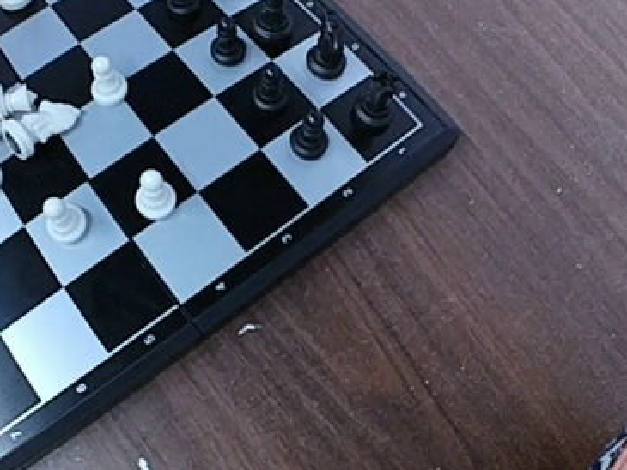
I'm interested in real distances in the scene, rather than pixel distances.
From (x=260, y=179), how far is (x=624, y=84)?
221 mm

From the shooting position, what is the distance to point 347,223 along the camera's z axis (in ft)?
0.765

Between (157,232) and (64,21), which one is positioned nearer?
(157,232)

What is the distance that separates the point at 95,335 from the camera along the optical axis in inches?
8.02

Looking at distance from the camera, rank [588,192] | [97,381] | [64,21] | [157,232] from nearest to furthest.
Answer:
[97,381]
[157,232]
[64,21]
[588,192]

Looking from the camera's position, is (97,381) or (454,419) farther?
(454,419)

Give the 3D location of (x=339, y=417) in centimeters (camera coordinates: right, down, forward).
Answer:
(1.1, 7.1, 22.2)

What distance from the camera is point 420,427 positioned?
225mm

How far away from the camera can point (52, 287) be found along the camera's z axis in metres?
0.207

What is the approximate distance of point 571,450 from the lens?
229 mm

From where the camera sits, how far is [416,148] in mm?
247

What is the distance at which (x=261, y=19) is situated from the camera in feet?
0.808

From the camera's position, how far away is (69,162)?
0.223 meters

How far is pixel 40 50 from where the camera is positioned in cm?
23.8

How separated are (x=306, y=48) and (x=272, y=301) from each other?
0.372 ft

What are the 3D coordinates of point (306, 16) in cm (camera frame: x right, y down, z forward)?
(-0.2, -10.3, 26.2)

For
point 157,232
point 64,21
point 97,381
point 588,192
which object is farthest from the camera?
point 588,192

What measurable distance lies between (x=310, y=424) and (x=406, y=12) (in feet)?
0.687

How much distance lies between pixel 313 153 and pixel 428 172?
59mm

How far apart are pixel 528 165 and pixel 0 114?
0.792 ft

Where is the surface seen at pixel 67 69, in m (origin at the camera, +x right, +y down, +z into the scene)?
(-0.108, -0.074, 0.237)

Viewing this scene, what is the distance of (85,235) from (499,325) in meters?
0.175

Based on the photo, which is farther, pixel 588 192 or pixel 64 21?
pixel 588 192
